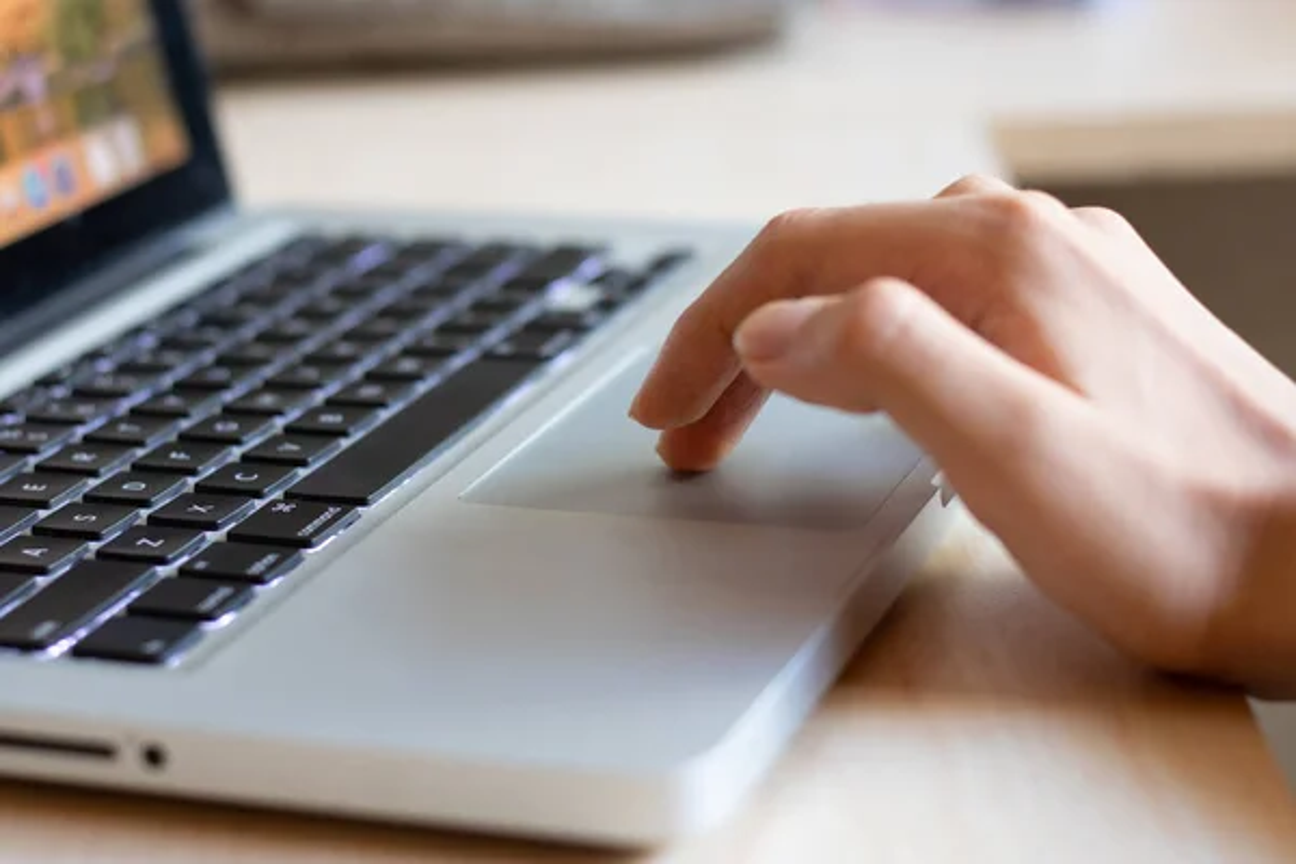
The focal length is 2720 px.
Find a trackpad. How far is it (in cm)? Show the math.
Position in the image: (739, 491)
Edges: (480, 478), (912, 469)
Size in the image = √((912 - 480)² + (478 - 469)²) = 432 px
Real size ≈ 8.5 cm
Distance = focal length · real size / size in the image = 2720 · 8.5 / 432 = 53.5 cm
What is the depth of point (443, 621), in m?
0.48
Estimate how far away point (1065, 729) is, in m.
0.47
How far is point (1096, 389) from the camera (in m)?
0.48
